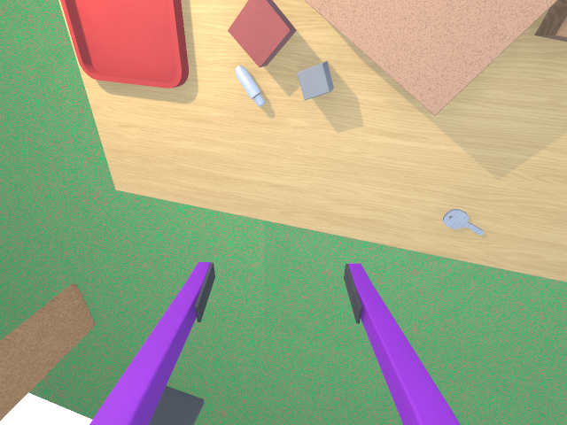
Please compute the straight-line distance between the plug near x=249, y=85 and the block near x=261, y=30.
Roughly 62 millimetres.
Which one is deeper in the image, the plug near x=249, y=85 or the point at x=447, y=355?
The point at x=447, y=355.
Compute the depth difference, the key near x=460, y=220 minus the cube near x=315, y=81.
Roughly 60 millimetres.
I need to know which is nearer the camera, the block near x=261, y=30 or the point at x=309, y=365.
The block near x=261, y=30.
How far back from the lens is the point at x=32, y=127?
Roughly 1465 millimetres.
